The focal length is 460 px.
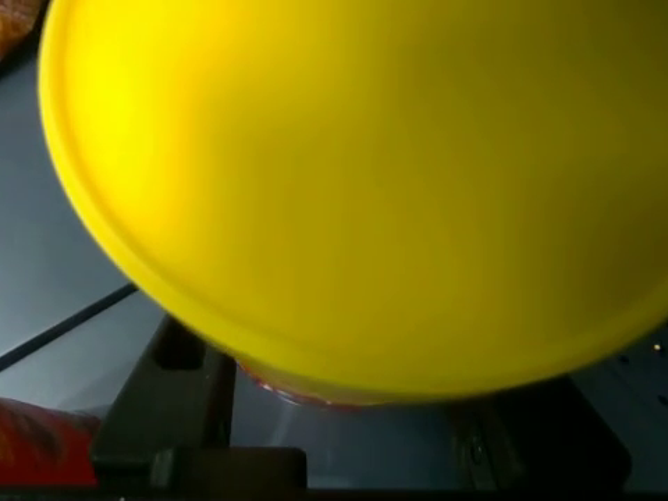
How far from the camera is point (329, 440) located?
21.9cm

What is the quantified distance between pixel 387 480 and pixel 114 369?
0.143 m

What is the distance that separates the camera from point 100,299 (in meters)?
0.233

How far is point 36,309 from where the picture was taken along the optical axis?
8.87 inches

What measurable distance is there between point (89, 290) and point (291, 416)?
0.414ft

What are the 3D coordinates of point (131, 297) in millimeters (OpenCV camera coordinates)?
(-109, 26, 236)

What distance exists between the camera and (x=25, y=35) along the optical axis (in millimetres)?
275

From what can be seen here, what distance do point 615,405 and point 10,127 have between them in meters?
0.382

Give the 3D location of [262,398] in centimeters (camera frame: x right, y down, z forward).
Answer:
(-3.5, 7.4, 22.3)

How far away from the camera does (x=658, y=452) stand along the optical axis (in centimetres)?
23.7

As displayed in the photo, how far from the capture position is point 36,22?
11.04 inches

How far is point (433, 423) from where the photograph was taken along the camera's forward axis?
22.7 centimetres

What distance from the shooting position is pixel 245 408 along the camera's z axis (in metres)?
0.220

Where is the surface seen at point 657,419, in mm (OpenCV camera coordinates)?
(164, 86, 245)

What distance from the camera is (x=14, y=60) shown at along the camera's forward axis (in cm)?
29.0
